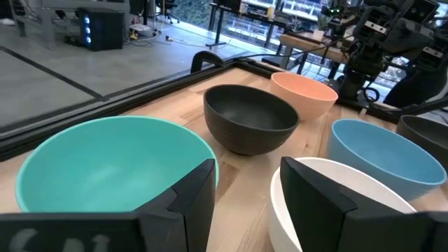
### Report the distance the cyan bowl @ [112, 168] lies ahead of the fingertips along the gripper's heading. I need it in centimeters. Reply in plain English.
The axial distance from the jaws to the cyan bowl @ [112, 168] is 11.3 centimeters.

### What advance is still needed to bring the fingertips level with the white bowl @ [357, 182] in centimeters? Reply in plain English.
Along where the gripper points, the separation between its tips and the white bowl @ [357, 182] is 12.1 centimeters.

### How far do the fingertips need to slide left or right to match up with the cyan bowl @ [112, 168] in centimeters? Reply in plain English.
I need to move sideways to line up with the cyan bowl @ [112, 168], and the move is 13.1 centimeters left.

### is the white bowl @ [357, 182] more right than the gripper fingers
yes

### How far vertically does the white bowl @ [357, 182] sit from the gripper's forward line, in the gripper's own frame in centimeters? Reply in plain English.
The up/down offset of the white bowl @ [357, 182] from the tool axis, in the gripper's frame, is 8.8 centimeters down.

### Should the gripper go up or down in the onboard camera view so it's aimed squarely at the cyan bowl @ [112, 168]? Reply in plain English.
Seen from the hand camera, aiming at the cyan bowl @ [112, 168] calls for a shift down.

